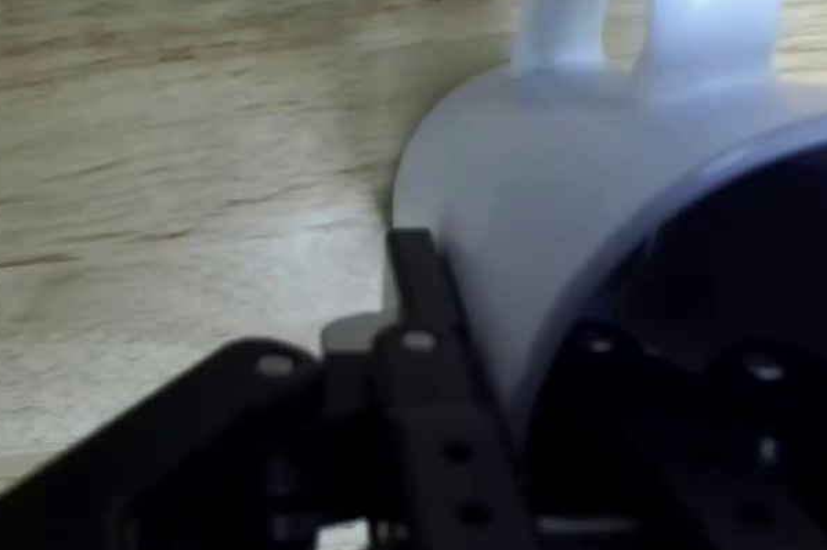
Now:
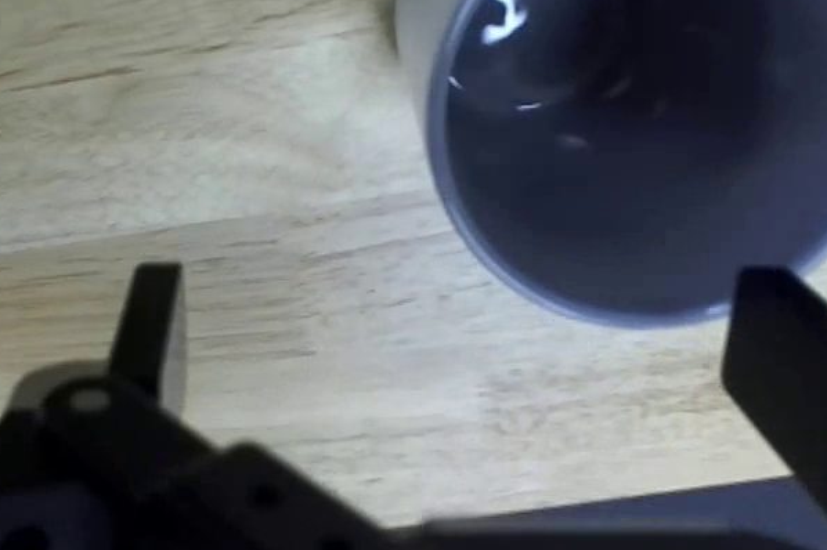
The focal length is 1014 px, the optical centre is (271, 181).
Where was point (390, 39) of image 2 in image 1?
[384, 234]
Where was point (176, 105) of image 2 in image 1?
[120, 301]
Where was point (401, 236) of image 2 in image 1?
hidden
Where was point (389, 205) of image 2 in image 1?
hidden
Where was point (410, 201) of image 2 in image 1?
hidden
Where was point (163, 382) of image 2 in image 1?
on the gripper
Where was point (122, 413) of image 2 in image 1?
on the gripper
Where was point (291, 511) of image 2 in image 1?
on the gripper
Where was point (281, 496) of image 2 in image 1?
on the gripper
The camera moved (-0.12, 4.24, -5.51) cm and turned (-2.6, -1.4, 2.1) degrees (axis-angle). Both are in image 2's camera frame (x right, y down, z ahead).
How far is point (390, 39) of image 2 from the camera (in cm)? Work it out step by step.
Same point in image 1: (384, 234)
Lens distortion: small
With the camera's turn undone = (384, 234) rotated by (2.6, 1.4, -2.1) degrees = (410, 183)
Disparity in y = 183 − 39 = 144 px
Pixels from centre = 183 − 181 = 2 px
Depth = (focal length × move down − pixels from centre × move ahead) / disparity = (1014 × 4.24 − 2 × (-5.51)) / 144 = (4299.36 − (-11.02)) / 144 = 4310.38 / 144 = 29.9 cm
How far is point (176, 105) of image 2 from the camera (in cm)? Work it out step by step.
Same point in image 1: (120, 301)
Lens distortion: small
With the camera's turn undone = (120, 301) rotated by (2.6, 1.4, -2.1) degrees = (149, 259)
Disparity in y = 259 − 105 = 154 px
Pixels from centre = 259 − 181 = 78 px
Depth = (focal length × move down − pixels from centre × move ahead) / disparity = (1014 × 4.24 − 78 × (-5.51)) / 154 = (4299.36 − (-429.78)) / 154 = 4729.14 / 154 = 30.7 cm
